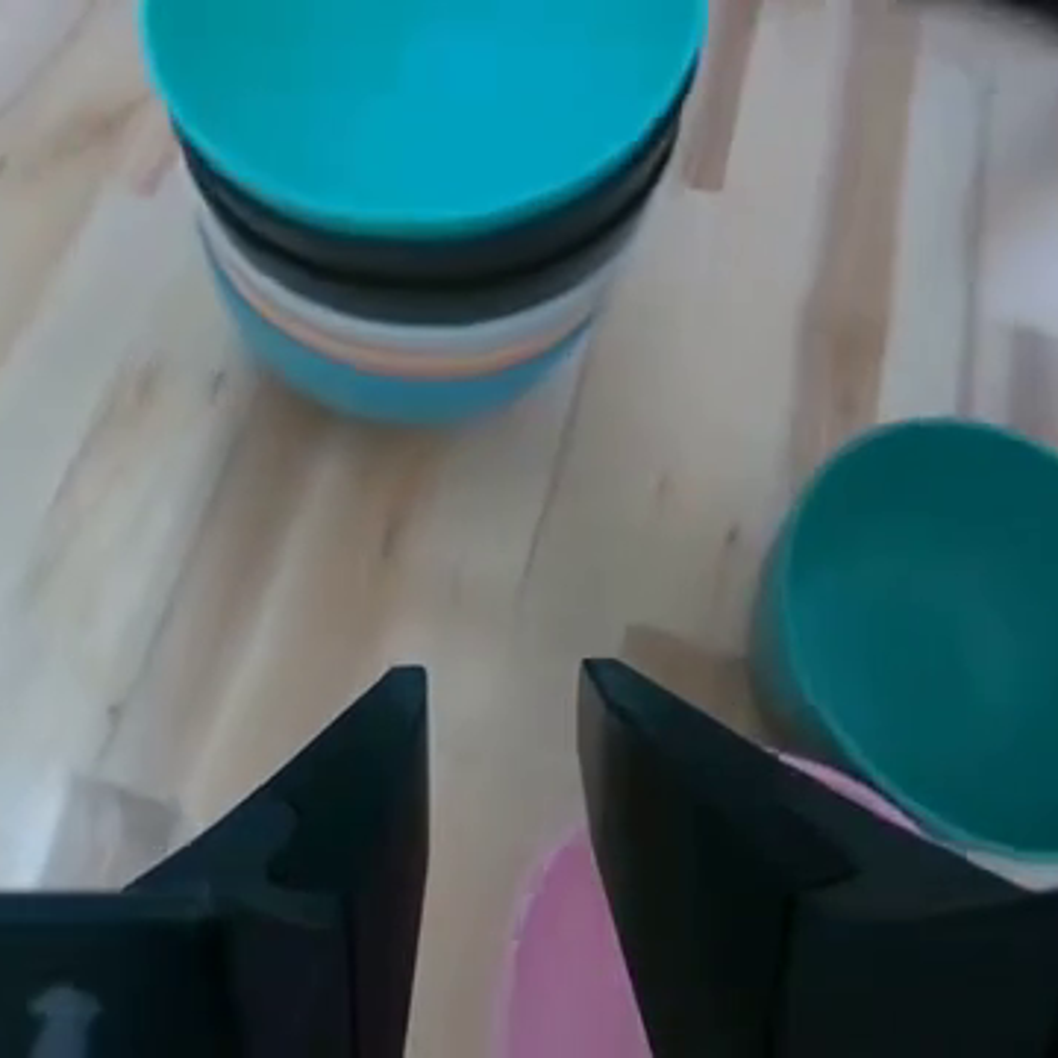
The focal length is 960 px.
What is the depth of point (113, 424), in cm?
36.7
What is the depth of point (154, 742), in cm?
32.3
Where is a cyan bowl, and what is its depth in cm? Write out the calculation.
Position in the image: (412, 119)
Endpoints: (174, 119), (662, 119)
Size in the image = 662 − 174 = 488 px
Real size ≈ 12.1 cm
Depth = focal length × real size / size in the image = 960 × 12.1 / 488 = 23.8 cm
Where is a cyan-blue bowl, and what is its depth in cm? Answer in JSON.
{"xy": [412, 401], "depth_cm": 30.8}
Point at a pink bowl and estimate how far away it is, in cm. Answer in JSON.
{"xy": [568, 1003], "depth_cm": 30.5}
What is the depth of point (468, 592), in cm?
36.0
